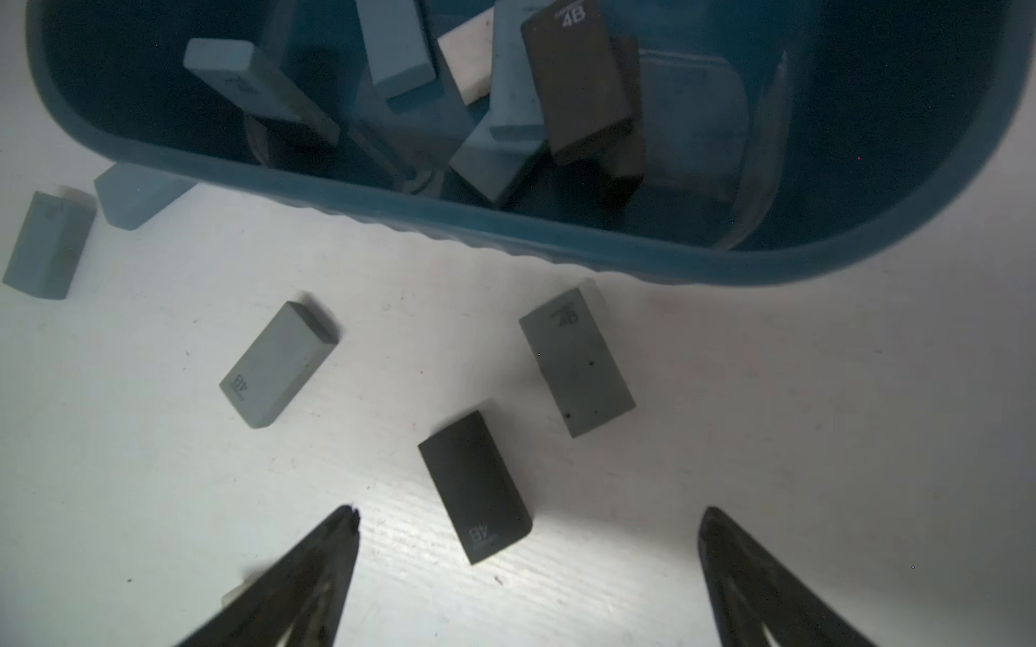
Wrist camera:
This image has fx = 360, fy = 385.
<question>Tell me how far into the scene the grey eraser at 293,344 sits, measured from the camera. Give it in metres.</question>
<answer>Roughly 0.148 m</answer>
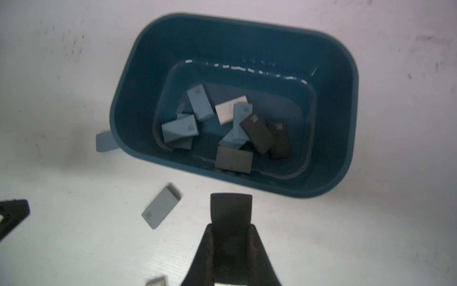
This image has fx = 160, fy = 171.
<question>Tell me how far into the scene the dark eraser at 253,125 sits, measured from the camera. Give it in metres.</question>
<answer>Roughly 0.190 m</answer>
